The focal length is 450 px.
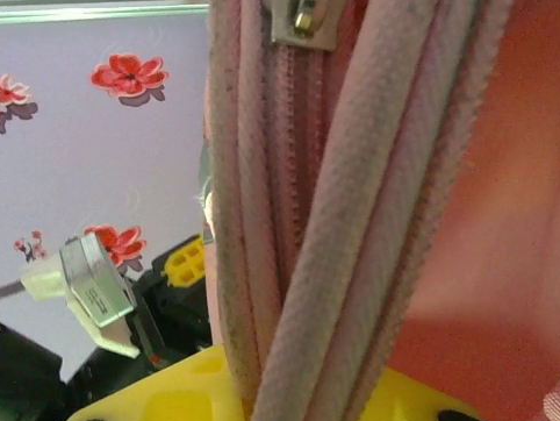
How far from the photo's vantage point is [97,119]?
0.69 m

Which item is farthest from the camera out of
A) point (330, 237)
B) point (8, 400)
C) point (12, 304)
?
point (12, 304)

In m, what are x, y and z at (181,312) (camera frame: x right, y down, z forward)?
(-0.065, 0.067, 0.299)

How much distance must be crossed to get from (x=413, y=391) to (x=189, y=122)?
0.71 metres

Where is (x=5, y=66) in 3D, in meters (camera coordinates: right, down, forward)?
(-0.411, -0.214, 0.644)

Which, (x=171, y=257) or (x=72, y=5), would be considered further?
(x=72, y=5)

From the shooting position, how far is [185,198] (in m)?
0.74

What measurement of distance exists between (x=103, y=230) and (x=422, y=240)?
0.70 metres

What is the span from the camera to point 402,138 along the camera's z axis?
2.28 inches

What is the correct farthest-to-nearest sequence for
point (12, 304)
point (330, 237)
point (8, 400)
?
1. point (12, 304)
2. point (8, 400)
3. point (330, 237)

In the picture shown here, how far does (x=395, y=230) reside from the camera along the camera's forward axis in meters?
0.06

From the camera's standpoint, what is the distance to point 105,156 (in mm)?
694

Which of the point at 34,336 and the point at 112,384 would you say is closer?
the point at 112,384

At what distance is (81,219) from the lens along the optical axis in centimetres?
68.2

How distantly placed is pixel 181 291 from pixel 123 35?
0.56m

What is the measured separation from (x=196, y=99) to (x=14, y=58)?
281mm

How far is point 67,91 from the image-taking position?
2.214ft

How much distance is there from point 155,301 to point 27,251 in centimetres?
45.6

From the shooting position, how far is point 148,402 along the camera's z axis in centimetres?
6.8

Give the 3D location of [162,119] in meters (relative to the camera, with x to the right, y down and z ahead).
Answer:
(-0.192, -0.149, 0.724)

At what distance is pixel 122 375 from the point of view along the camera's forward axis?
30.0cm

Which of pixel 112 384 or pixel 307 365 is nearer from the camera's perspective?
pixel 307 365

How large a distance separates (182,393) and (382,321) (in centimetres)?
3.3
